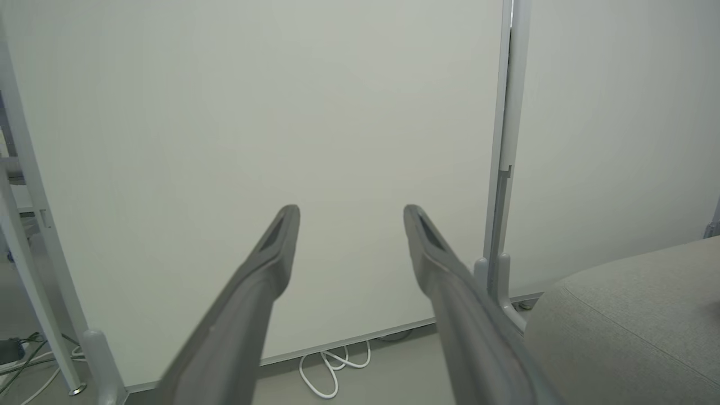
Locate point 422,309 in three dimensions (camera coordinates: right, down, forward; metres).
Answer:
(0.172, 0.330, 0.772)

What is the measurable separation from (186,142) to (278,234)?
53.7 cm

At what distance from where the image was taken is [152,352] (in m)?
0.59

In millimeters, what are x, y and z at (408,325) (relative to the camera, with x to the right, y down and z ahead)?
(133, 377, 773)

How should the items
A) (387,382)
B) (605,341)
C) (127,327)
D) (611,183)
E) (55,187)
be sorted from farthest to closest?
(611,183) > (387,382) > (127,327) > (55,187) > (605,341)

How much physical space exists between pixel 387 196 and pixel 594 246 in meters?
0.79

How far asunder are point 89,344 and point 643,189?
5.344ft

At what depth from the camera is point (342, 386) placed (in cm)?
67.5

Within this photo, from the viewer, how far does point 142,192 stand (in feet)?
1.69

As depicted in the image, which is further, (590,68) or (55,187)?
(590,68)

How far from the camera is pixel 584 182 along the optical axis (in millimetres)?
821

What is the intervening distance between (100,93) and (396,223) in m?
0.64

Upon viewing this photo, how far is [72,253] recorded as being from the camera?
507 millimetres

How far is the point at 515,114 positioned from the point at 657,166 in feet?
2.17

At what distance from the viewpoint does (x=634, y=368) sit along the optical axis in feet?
1.14

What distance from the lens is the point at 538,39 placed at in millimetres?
661

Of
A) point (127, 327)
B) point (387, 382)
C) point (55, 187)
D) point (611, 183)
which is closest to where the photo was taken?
point (55, 187)

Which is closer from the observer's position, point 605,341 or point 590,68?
point 605,341

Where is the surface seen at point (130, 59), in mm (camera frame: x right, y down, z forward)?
(-405, -234, 463)

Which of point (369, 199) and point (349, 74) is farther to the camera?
point (369, 199)

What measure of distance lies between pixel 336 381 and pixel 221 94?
722mm

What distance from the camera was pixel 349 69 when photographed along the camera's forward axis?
1.861ft

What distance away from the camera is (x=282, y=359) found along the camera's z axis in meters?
0.69
